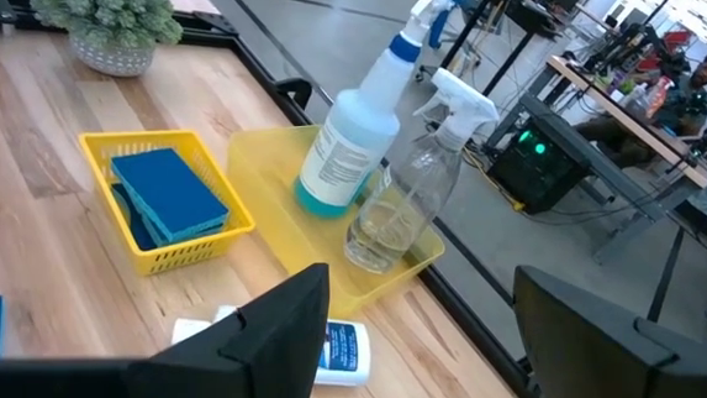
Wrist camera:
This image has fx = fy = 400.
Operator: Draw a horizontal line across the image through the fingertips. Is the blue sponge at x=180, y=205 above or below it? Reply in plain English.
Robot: In the image, the blue sponge at x=180, y=205 is above the fingertips.
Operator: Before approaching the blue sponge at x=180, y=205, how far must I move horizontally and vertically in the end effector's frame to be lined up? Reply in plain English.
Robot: You'd move 21.0 cm to the left and 7.5 cm down.
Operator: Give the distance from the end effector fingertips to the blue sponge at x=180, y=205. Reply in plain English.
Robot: 35.0 cm, roughly.
